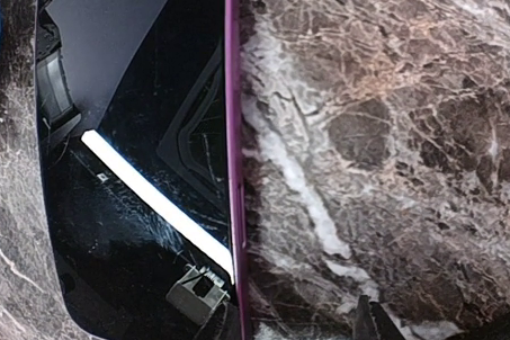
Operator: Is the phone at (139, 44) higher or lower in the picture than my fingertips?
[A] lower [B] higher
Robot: B
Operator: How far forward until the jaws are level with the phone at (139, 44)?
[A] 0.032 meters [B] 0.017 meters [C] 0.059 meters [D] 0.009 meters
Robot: A
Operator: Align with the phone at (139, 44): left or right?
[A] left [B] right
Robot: A
